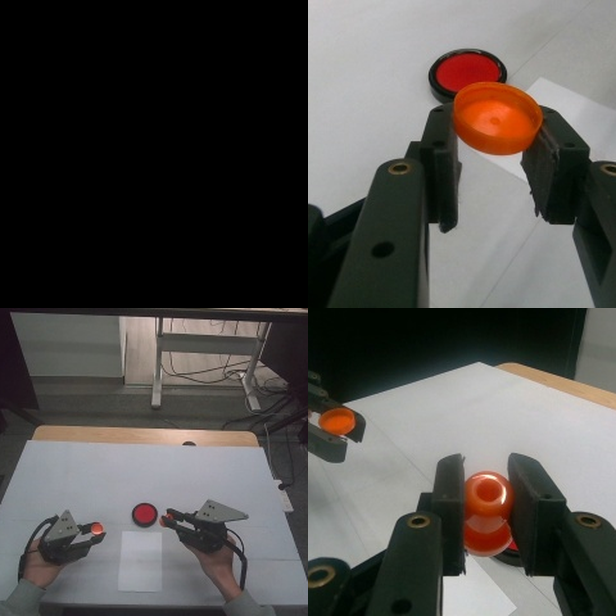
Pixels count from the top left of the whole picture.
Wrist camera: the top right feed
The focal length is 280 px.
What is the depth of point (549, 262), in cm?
16.2
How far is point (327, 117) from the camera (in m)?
0.233
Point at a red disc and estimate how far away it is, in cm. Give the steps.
Pixel: (467, 72)
Edges: (429, 83), (497, 59)
Size in pixels = sqrt((497 - 429)^2 + (83 - 59)^2) = 72 px
Physical size ≈ 6.6 cm
Distance from the camera = focal length * physical size / size in pixels = 280 * 6.6 / 72 = 25.7 cm
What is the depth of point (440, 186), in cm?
8.2
